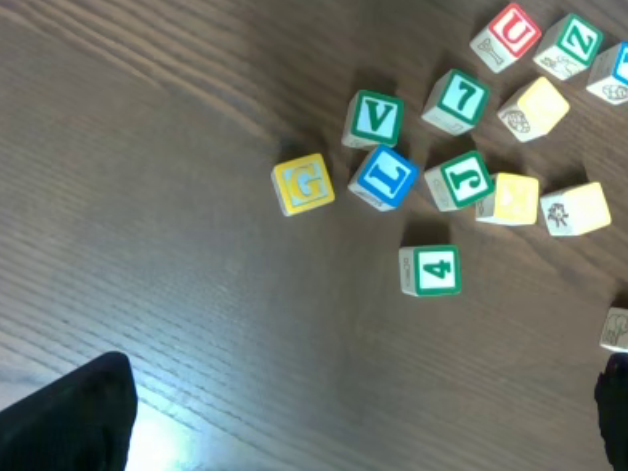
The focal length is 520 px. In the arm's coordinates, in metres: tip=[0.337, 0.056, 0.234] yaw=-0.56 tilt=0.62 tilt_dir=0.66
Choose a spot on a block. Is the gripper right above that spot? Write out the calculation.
Block: at (303, 189)
Spot straight below the gripper: (267, 296)
Gap right in the image ≈ 0.018 m
Gap up in the image ≈ 0.064 m
Image right, in the arm's axes = (cos(yaw), sin(yaw)) = (cos(-0.56), sin(-0.56)) = (0.847, -0.531)
Image up, in the arm's axes = (-sin(yaw), cos(yaw)) = (0.531, 0.847)
Move = gap right · image right + gap up · image up = 0.018 · (0.847, -0.531) + 0.064 · (0.531, 0.847) = (0.049, 0.045) m
New position = tip + move = (0.337, 0.056) + (0.049, 0.045) = (0.386, 0.101) m
Length of the move = √(0.049² + 0.045²) = 0.067 m
Lined up (within 0.02 m)? 0.067 ≥ 0.02, so no
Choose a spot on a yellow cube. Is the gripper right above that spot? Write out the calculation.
Yellow cube: at (535, 109)
Spot straight below the gripper: (267, 296)
Gap right in the image ≈ 0.171 m
Gap up in the image ≈ 0.125 m
Image right, in the arm's axes = (cos(yaw), sin(yaw)) = (cos(-0.56), sin(-0.56)) = (0.847, -0.531)
Image up, in the arm's axes = (-sin(yaw), cos(yaw)) = (0.531, 0.847)
Move = gap right · image right + gap up · image up = 0.171 · (0.847, -0.531) + 0.125 · (0.531, 0.847) = (0.211, 0.015) m
New position = tip + move = (0.337, 0.056) + (0.211, 0.015) = (0.548, 0.071) m
Length of the move = √(0.211² + 0.015²) = 0.212 m
Lined up (within 0.02 m)? 0.212 ≥ 0.02, so no
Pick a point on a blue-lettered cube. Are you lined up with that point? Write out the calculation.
Blue-lettered cube: at (385, 177)
Spot straight below the gripper: (267, 296)
Gap right in the image ≈ 0.067 m
Gap up in the image ≈ 0.074 m
Image right, in the arm's axes = (cos(yaw), sin(yaw)) = (cos(-0.56), sin(-0.56)) = (0.847, -0.531)
Image up, in the arm's axes = (-sin(yaw), cos(yaw)) = (0.531, 0.847)
Move = gap right · image right + gap up · image up = 0.067 · (0.847, -0.531) + 0.074 · (0.531, 0.847) = (0.096, 0.027) m
New position = tip + move = (0.337, 0.056) + (0.096, 0.027) = (0.433, 0.083) m
Length of the move = √(0.096² + 0.027²) = 0.100 m
Lined up (within 0.02 m)? 0.100 ≥ 0.02, so no
